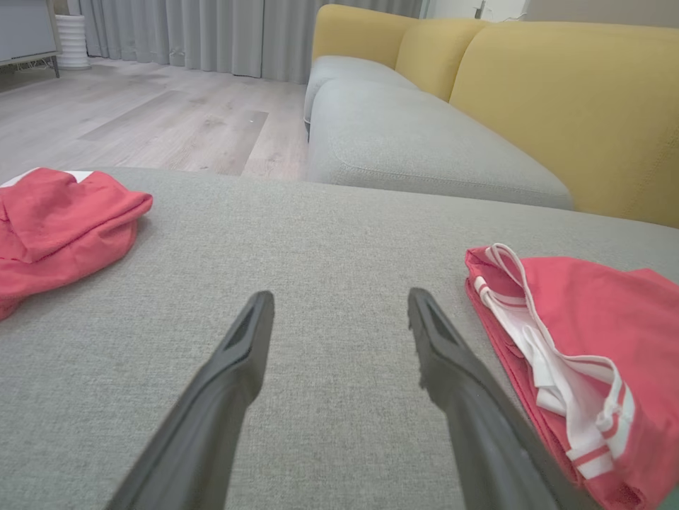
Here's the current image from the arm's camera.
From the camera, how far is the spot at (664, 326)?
~0.241 m
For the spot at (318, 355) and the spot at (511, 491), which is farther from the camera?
the spot at (318, 355)
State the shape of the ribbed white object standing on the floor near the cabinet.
Roughly cylindrical
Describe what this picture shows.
A gripper is held over a grey cushioned surface with red and white fabric items on either side, with a yellow and grey sofa, a wooden floor and curtains behind.
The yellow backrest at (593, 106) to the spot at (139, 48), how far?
~3.907 m
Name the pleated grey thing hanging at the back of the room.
It is a curtain.
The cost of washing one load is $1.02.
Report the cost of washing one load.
Washing one load costs $1.02.
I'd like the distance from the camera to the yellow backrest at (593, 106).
~0.792 m
